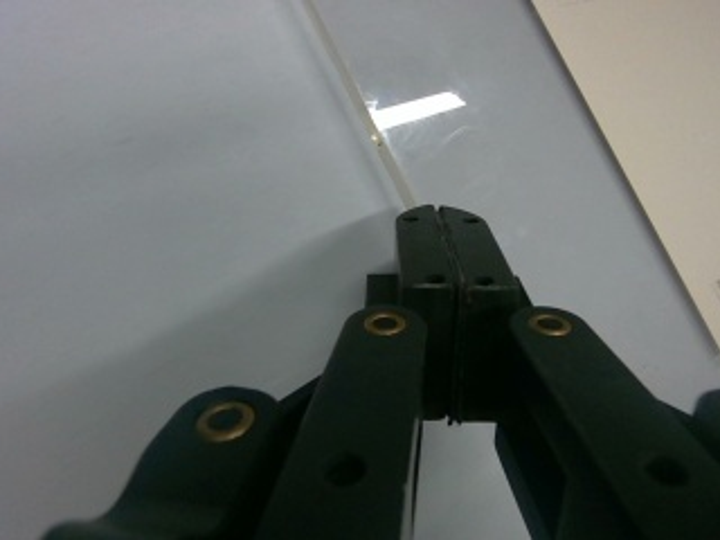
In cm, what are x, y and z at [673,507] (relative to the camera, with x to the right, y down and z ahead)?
(3.1, 2.3, 4.5)

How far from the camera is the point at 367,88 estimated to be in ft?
0.484

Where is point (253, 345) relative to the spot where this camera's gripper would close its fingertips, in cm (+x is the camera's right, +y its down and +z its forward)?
(-4.1, 2.3, 1.6)

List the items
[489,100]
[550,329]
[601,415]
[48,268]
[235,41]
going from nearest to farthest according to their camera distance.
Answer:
[601,415]
[550,329]
[48,268]
[235,41]
[489,100]

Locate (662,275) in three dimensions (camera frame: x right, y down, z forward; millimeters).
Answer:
(110, 2, 167)

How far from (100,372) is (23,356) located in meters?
0.015

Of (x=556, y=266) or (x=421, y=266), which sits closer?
(x=421, y=266)

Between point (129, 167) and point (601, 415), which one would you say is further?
point (129, 167)

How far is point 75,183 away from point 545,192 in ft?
0.441

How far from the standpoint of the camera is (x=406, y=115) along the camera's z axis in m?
0.149

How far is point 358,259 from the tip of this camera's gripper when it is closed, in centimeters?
3.3

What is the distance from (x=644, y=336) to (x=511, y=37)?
0.374ft

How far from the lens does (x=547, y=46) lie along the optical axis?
171 millimetres

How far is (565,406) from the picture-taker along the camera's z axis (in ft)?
0.193

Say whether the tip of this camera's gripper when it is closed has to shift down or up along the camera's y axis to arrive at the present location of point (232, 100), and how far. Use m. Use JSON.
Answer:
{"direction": "up", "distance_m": 0.041}

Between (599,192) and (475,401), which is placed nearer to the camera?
(475,401)

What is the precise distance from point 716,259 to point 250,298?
17.2 centimetres

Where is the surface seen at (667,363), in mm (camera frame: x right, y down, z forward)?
(107, 33, 160)

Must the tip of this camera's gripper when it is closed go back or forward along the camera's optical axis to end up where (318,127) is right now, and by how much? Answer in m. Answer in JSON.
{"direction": "forward", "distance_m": 0.034}

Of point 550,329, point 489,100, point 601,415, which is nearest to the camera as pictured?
point 601,415

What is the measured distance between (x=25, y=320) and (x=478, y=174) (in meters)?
0.124

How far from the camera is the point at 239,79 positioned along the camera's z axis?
0.449 ft

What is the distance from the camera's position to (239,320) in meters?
0.124

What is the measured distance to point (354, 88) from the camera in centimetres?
14.6

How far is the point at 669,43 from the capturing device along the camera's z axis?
188 millimetres

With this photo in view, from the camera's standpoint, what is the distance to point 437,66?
15.6 centimetres

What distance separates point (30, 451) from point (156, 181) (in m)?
0.065
